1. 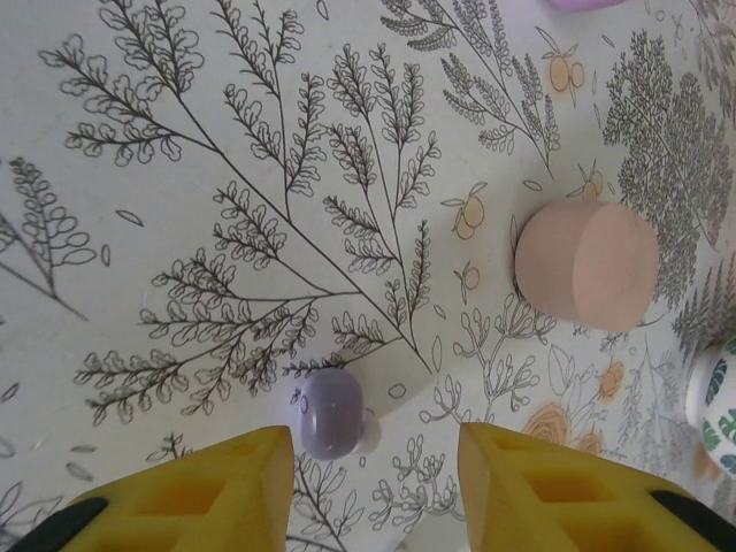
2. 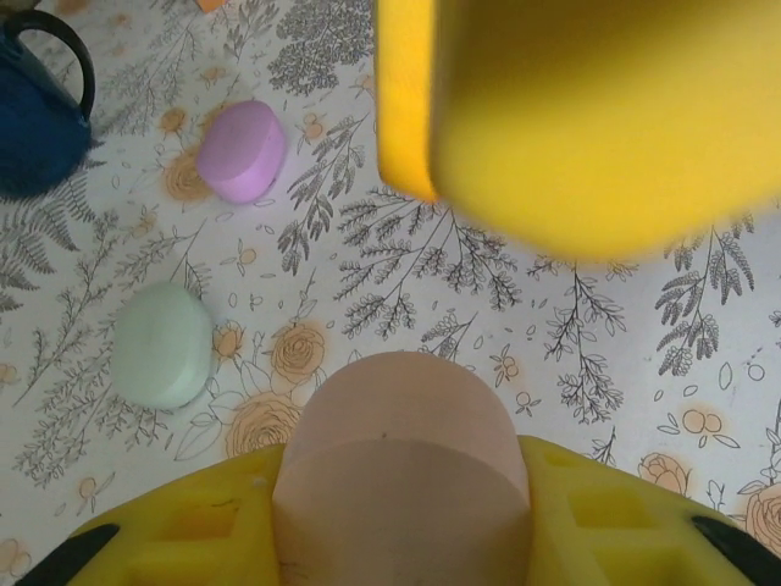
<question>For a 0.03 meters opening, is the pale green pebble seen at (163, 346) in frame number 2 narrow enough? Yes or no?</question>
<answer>No</answer>
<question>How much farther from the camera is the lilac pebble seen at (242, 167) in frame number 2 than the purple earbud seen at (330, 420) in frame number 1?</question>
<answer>0.145 meters</answer>
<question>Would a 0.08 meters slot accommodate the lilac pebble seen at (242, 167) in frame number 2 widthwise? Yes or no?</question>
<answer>Yes</answer>
